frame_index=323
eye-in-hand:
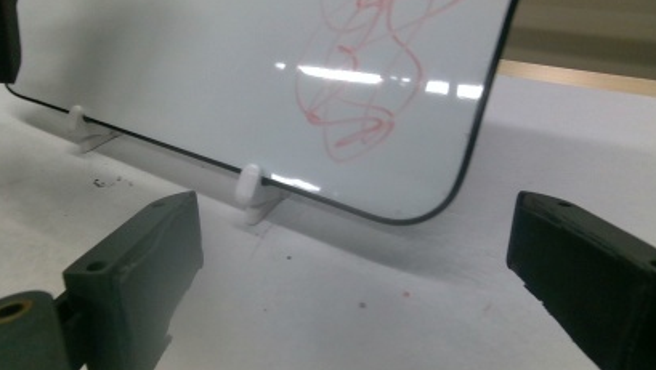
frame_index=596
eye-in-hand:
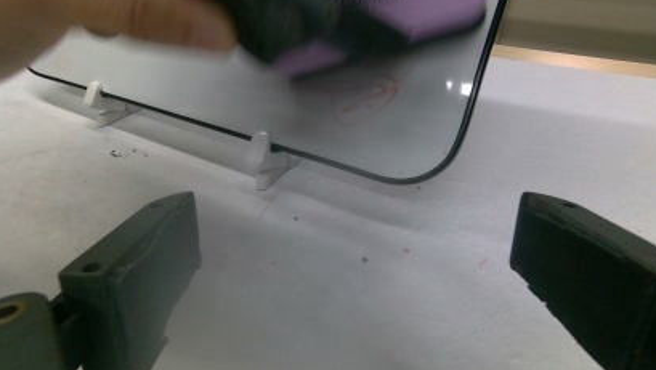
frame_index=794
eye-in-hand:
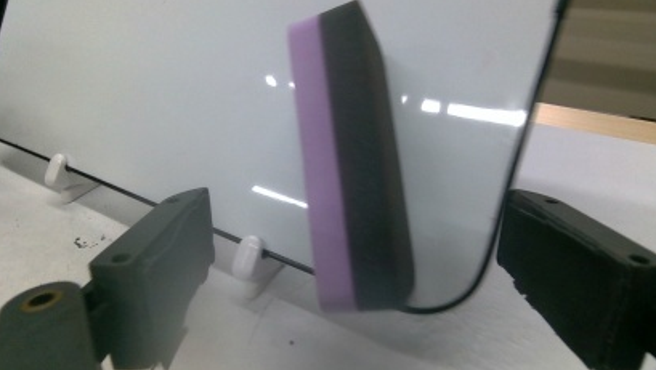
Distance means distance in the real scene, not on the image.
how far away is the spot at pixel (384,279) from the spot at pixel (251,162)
approximately 0.097 m
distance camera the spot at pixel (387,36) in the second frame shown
approximately 0.152 m
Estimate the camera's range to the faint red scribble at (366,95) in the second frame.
approximately 0.185 m
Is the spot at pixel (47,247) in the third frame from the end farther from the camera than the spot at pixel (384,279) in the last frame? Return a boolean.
true
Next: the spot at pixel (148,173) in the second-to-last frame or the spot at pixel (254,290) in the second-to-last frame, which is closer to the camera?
the spot at pixel (254,290) in the second-to-last frame
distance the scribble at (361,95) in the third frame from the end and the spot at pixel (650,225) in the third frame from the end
approximately 0.177 m
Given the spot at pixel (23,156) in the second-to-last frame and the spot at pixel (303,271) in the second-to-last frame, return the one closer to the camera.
the spot at pixel (303,271) in the second-to-last frame
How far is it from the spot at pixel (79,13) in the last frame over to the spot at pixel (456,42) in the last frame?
approximately 0.264 m
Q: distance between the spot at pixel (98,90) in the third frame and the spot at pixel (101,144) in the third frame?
approximately 0.039 m
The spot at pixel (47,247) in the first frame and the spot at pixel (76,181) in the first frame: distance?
approximately 0.062 m
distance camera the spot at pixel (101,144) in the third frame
approximately 0.227 m
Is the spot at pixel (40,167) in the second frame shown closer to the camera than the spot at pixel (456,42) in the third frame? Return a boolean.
false
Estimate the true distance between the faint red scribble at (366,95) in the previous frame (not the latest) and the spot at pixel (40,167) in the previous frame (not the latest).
approximately 0.236 m
